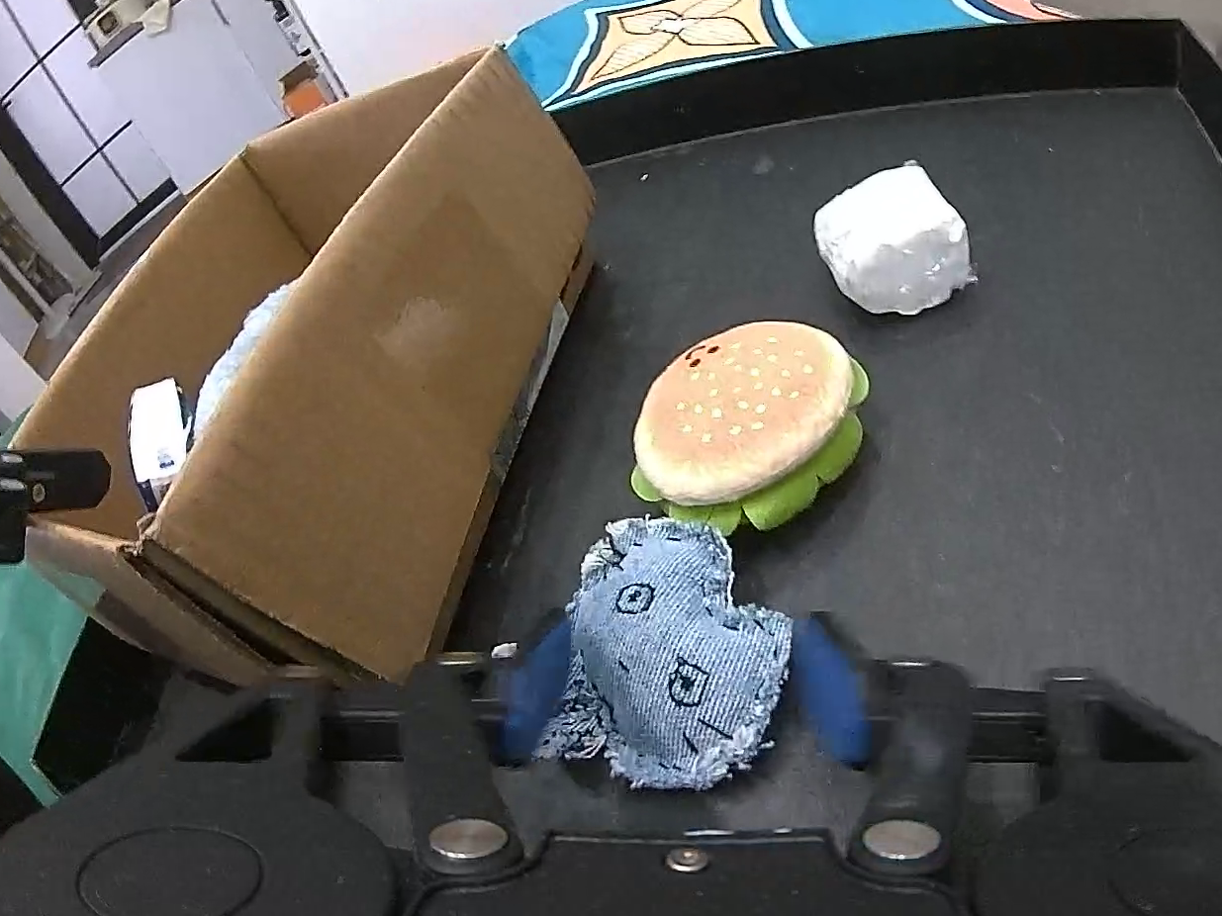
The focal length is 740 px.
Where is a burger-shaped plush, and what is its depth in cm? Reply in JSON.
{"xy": [751, 418], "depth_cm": 17.1}
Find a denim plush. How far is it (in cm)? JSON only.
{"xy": [674, 683], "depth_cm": 14.7}
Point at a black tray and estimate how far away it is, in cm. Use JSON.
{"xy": [1108, 468], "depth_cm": 16.4}
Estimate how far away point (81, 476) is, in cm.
16.9
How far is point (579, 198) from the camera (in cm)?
25.0
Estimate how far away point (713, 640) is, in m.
0.147
